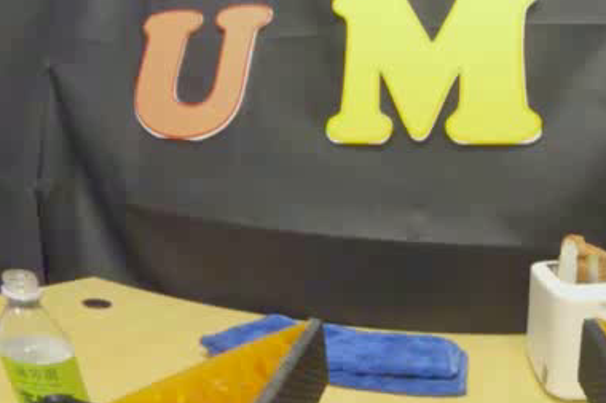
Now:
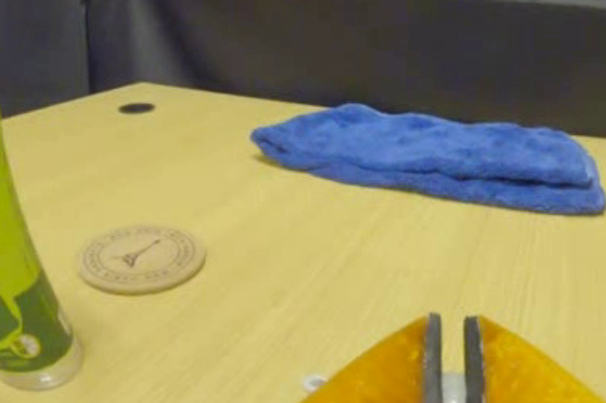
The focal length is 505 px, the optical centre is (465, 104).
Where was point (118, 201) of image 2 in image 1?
[111, 388]
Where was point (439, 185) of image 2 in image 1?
[343, 379]
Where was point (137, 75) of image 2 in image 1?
[87, 268]
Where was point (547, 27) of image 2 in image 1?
[424, 257]
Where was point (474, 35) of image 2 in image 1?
[367, 263]
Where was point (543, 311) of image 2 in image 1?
out of view
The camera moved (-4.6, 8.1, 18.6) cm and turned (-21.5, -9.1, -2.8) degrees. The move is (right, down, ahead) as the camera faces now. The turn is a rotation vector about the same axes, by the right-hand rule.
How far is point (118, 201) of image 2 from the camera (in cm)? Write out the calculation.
Match in image 1: (111, 388)
Lens distortion: too large to triangulate
Depth ≈ 34.9 cm
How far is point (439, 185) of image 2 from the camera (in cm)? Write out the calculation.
Match in image 1: (343, 379)
Lens distortion: too large to triangulate
Depth ≈ 44.9 cm
